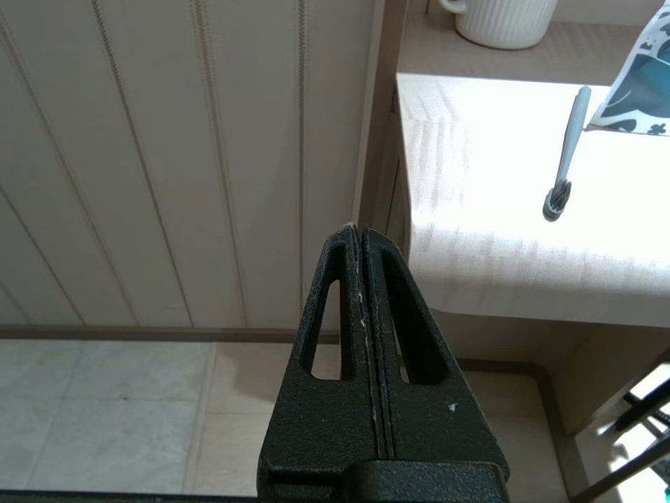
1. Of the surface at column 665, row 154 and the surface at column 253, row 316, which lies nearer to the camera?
the surface at column 665, row 154
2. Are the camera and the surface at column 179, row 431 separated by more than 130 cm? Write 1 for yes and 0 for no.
0
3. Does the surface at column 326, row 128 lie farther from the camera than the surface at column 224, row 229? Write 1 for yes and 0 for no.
0
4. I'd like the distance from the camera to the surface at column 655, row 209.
around 29.5 cm
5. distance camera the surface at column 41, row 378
around 106.1 cm
